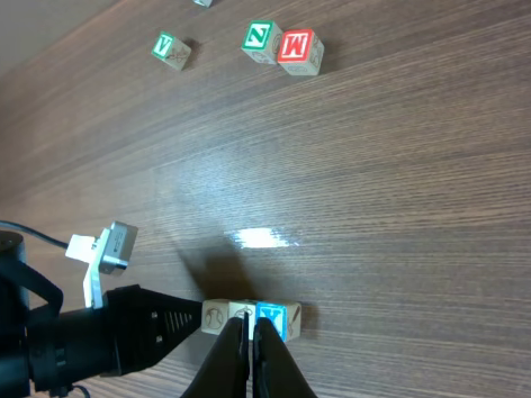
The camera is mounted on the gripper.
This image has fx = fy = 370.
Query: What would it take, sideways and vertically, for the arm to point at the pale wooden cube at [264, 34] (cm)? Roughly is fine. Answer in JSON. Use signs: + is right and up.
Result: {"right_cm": 1, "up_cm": 7}
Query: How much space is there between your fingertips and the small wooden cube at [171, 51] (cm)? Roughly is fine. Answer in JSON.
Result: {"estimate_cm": 41}
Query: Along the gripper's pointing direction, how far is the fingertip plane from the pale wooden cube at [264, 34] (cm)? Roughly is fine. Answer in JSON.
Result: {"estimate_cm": 32}
